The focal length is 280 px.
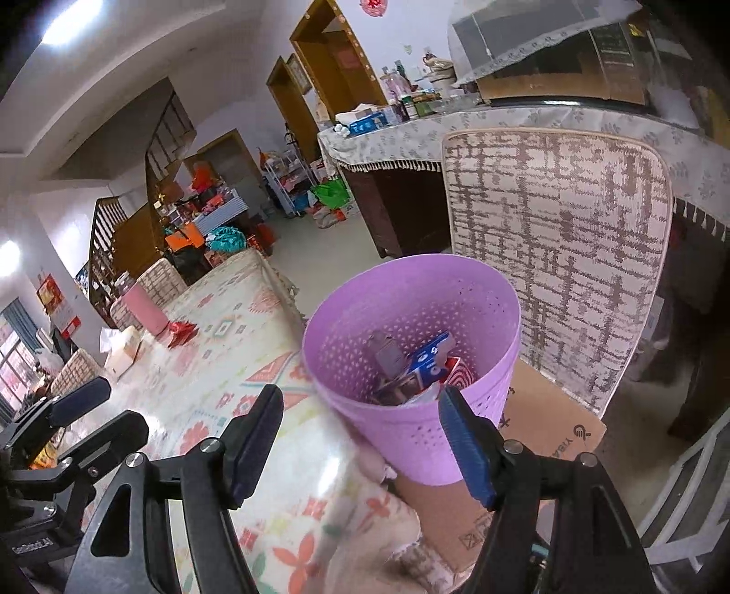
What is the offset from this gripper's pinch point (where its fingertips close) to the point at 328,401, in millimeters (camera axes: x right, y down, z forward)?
(-27, 34, 94)

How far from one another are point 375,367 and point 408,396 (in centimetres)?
5.7

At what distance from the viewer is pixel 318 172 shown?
11.073 ft

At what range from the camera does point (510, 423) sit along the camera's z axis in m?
0.362

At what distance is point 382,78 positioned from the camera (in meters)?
1.357

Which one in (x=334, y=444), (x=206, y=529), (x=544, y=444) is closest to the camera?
(x=206, y=529)

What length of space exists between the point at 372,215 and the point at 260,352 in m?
1.507

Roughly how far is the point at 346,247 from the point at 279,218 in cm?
245.3

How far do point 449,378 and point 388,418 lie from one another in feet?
0.599

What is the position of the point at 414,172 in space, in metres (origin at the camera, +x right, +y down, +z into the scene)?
(0.309, -0.811, 1.422)

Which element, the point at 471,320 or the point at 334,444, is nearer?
the point at 334,444

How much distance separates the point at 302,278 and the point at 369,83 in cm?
201.2

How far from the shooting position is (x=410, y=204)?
1.512 metres

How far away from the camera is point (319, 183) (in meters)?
3.616

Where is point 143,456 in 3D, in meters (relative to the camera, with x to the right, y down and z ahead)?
(-0.069, 0.045, 0.061)

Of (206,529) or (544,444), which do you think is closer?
(206,529)

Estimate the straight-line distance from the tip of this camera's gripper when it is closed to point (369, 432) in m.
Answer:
0.105

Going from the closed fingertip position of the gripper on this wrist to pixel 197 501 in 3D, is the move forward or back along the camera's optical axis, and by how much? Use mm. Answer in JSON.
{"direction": "back", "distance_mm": 79}

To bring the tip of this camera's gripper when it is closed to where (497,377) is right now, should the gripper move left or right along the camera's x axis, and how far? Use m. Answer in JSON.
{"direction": "right", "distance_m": 0.096}

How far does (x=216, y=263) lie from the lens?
2.514 metres

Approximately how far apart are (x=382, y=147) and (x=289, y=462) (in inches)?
48.67

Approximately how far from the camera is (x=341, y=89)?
2.061 metres

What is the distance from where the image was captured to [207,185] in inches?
107.02

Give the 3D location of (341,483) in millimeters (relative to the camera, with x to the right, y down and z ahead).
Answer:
(-14, 120, 176)

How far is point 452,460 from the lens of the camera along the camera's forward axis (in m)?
0.258

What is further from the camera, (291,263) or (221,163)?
(221,163)

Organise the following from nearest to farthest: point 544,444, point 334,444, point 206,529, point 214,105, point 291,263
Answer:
point 206,529
point 334,444
point 544,444
point 291,263
point 214,105
